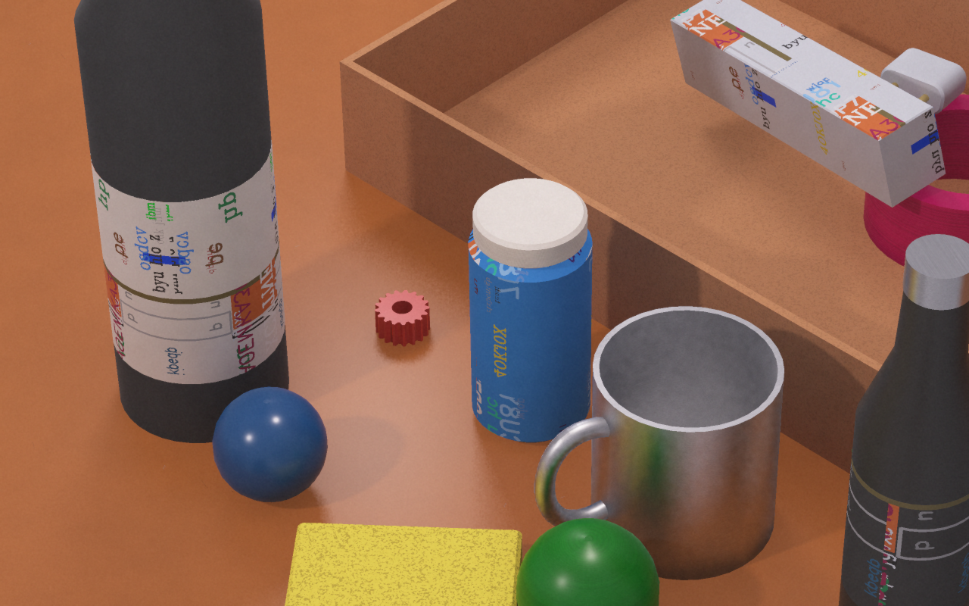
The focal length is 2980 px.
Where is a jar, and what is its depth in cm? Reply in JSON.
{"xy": [530, 309], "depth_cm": 144.8}
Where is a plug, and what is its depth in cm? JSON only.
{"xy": [926, 77], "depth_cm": 162.6}
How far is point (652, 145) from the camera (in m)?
1.70
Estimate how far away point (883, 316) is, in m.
1.58
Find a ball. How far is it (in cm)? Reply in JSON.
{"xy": [269, 444], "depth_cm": 144.4}
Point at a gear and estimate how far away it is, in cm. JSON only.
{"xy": [402, 318], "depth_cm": 156.6}
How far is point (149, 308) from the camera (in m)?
1.46
